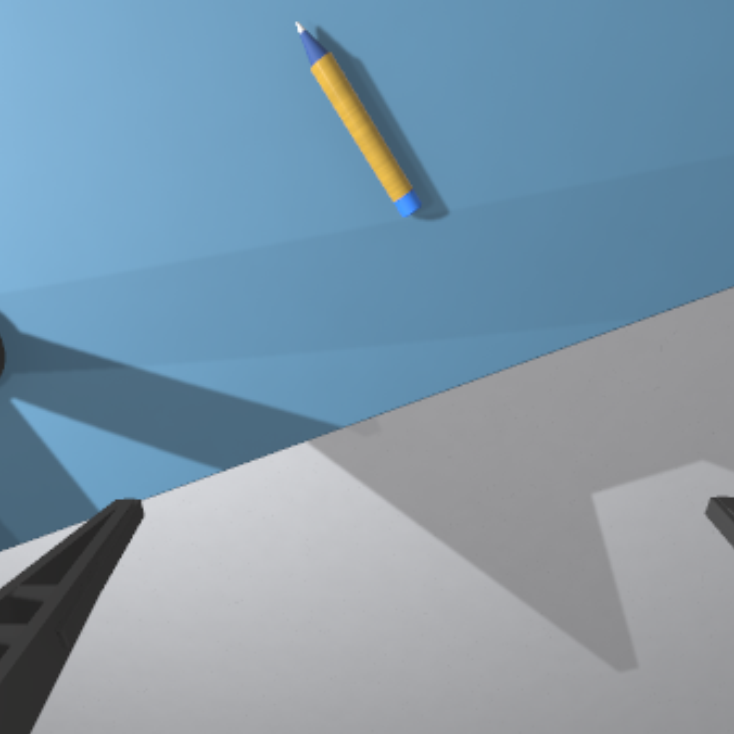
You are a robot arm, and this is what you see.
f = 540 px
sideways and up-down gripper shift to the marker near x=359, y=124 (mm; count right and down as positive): -16, -64
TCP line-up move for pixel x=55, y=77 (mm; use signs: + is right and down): -206, -91
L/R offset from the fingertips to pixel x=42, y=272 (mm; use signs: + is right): -248
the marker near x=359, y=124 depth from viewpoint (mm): 332
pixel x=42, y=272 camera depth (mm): 395
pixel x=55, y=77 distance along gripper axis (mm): 309
